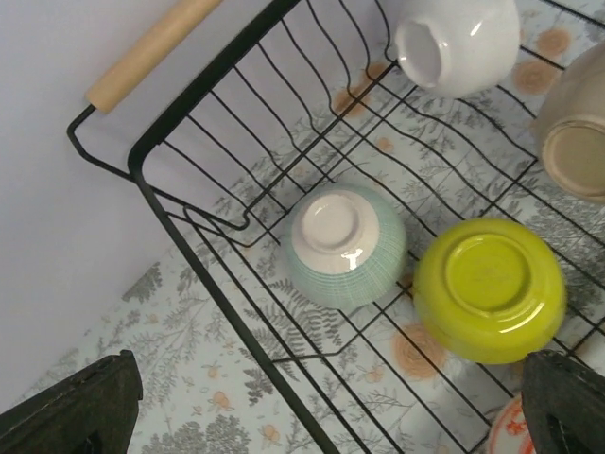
Q1. At what distance from the camera does the pale green bowl near column 345, row 244 appear? Measure in cm. Leave out the unit.
A1. 30.9

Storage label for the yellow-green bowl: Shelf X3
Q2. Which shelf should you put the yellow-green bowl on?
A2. The yellow-green bowl should go on shelf X3.

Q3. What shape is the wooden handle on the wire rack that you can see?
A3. The wooden handle is a long, straight cylinder.

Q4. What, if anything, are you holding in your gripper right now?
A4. I am not holding anything in my gripper.

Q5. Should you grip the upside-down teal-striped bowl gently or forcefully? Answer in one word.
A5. Gently

Q6. Length of the straight line joining the point at column 330, row 240 and the yellow-green bowl near column 490, row 288? Measure in cm. Leave out the unit.
A6. 11.8

Q7. How far away from the viewer does the point at column 491, row 240 sit? Measure in cm. Leave out the unit.
A7. 28.2

